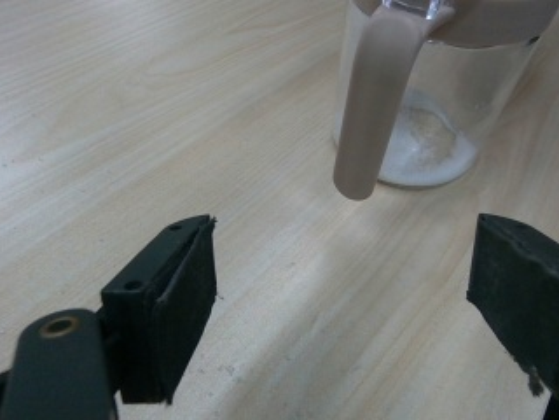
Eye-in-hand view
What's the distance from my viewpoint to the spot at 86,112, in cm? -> About 22.1 centimetres.
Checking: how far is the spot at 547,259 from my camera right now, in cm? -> About 7.0 centimetres.
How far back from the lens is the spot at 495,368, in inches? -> About 5.2 inches.
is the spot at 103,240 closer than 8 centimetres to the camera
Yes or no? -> No.
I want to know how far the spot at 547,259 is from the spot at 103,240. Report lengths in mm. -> About 161 millimetres.
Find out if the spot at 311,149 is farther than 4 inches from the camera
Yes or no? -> Yes.
